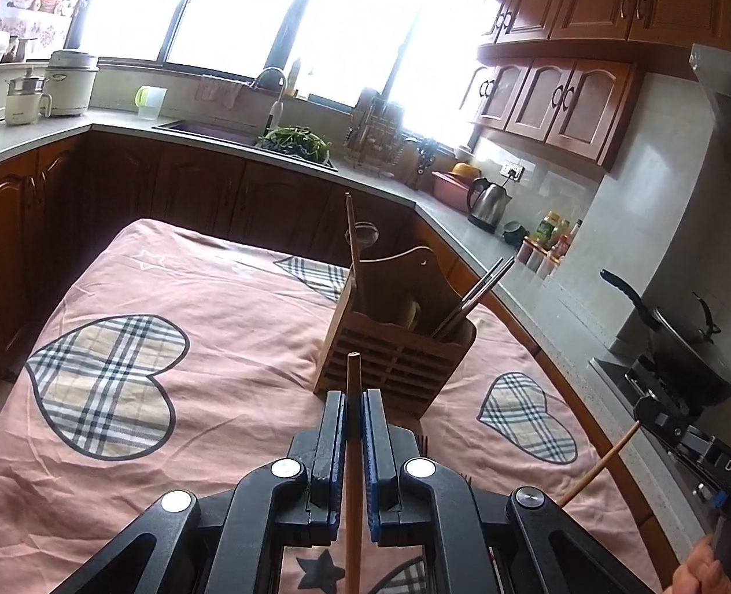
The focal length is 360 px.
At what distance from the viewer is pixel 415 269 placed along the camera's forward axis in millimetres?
400

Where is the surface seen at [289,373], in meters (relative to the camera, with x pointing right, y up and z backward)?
(-0.088, -0.089, -0.400)

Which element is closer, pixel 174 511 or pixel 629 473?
pixel 174 511

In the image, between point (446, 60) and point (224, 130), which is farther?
point (446, 60)

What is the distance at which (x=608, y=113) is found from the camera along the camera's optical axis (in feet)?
2.80

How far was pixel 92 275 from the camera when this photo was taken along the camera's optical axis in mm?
396

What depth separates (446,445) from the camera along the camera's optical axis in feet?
1.30

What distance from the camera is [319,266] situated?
680mm

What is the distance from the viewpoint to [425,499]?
0.07 m

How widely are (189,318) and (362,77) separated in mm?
1914

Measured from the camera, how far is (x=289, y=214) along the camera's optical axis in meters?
1.40

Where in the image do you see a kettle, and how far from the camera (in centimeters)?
[488, 199], 155.2 centimeters

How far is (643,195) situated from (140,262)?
123.0 cm

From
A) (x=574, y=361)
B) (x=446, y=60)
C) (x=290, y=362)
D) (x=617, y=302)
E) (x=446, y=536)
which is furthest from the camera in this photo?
(x=446, y=60)

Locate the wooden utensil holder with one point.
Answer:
[396, 358]

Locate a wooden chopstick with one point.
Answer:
(353,502)

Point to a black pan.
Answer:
[674, 335]

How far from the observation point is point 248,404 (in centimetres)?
33.8

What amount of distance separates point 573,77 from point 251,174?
1.32 metres

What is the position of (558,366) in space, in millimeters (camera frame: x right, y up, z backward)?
(400, -139, -651)

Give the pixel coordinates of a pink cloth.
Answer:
[182,421]

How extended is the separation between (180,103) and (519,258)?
1775mm
